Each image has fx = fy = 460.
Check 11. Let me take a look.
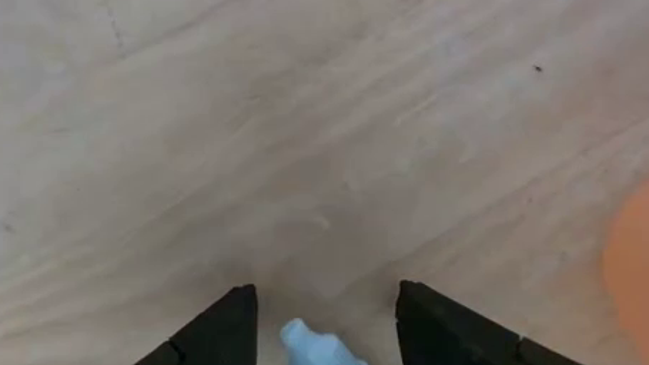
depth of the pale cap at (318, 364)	10cm.
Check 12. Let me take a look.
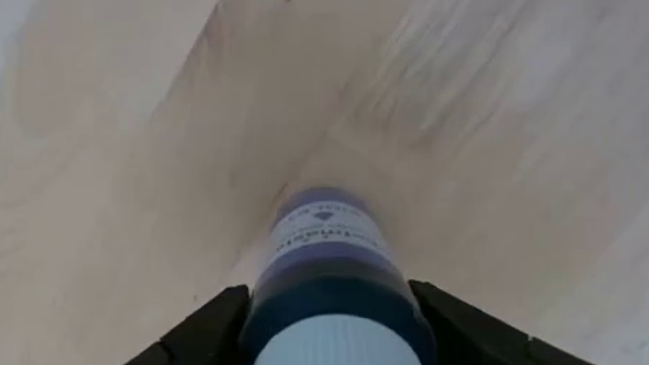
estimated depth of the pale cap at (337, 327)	7cm.
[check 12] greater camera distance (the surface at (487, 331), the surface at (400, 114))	The surface at (400, 114).
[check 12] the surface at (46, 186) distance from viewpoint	14cm.
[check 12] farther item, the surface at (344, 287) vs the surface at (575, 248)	The surface at (575, 248).
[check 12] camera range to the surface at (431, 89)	14cm.
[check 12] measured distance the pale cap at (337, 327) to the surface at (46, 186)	12cm.
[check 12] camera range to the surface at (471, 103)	14cm.
